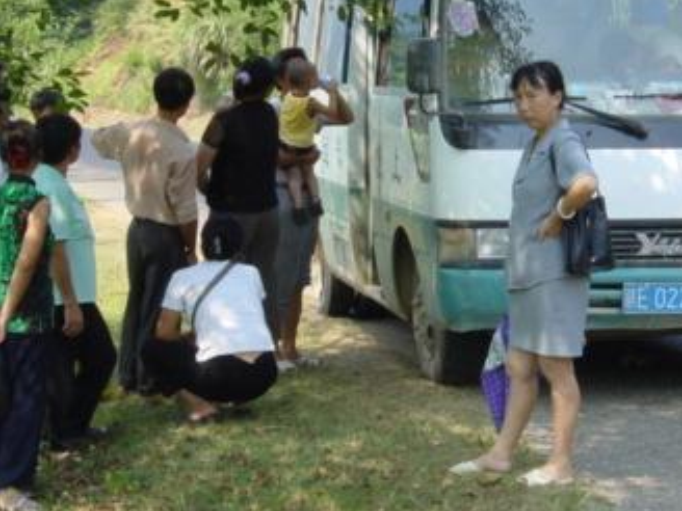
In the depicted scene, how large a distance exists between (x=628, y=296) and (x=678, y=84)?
115 centimetres

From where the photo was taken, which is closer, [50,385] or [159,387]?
[50,385]

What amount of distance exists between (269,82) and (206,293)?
4.37ft

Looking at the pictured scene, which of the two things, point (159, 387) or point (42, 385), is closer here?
point (42, 385)

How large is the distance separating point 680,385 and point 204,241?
3.02 metres

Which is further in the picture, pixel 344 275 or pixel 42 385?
pixel 344 275

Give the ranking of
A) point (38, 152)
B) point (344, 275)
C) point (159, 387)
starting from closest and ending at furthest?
point (38, 152)
point (159, 387)
point (344, 275)

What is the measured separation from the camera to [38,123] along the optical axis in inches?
327

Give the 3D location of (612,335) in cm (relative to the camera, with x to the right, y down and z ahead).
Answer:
(147, 44, 1002)

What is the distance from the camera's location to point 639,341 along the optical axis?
476 inches

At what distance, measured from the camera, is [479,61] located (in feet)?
30.9

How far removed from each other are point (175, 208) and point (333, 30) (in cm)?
368

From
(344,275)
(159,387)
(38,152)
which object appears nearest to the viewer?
(38,152)

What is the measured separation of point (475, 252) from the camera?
931cm

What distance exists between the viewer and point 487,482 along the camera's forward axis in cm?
754

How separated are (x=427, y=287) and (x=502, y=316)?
21.4 inches

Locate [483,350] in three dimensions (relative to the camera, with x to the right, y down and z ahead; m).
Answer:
(0.77, 0.51, 10.05)

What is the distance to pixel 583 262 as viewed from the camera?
289 inches

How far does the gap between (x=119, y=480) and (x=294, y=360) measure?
308 cm

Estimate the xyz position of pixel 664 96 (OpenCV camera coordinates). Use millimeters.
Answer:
(1655, -813, 9391)

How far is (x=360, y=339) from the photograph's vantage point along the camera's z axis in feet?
40.5

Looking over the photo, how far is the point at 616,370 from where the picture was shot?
428 inches

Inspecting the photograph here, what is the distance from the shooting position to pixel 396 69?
10532 millimetres
